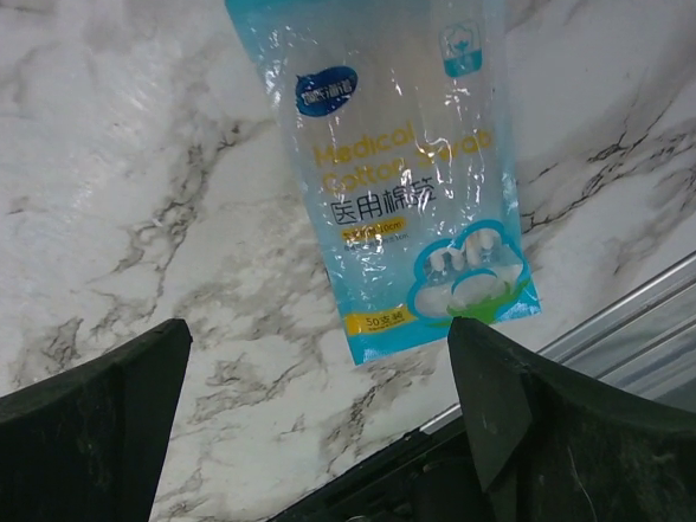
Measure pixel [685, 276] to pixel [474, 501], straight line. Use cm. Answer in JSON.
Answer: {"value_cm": 17.4}
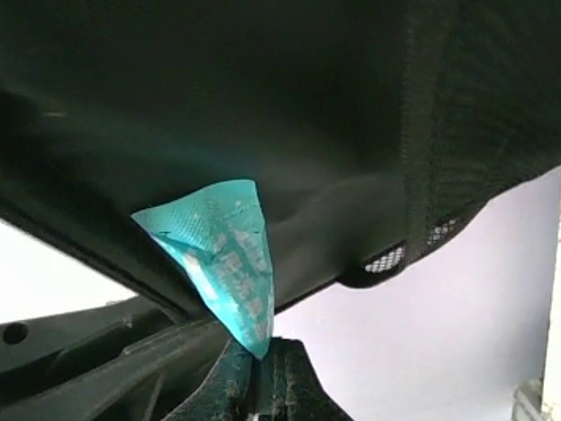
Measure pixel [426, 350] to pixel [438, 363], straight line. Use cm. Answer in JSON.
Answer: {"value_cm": 2.3}
